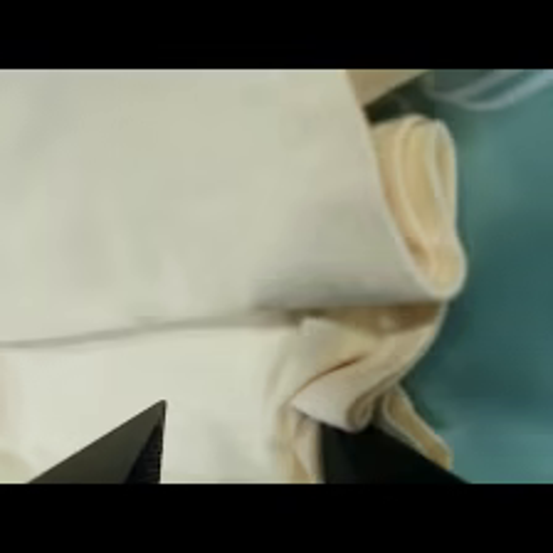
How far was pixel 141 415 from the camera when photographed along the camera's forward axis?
177 millimetres

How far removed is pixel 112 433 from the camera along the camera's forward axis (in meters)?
0.163

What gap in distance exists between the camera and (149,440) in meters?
0.166

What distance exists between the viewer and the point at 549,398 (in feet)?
0.428

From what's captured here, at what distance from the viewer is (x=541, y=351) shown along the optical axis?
12.5 cm

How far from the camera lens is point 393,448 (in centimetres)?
15.2

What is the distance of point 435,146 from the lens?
114 millimetres

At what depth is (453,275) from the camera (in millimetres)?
124

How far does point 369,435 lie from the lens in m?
0.162
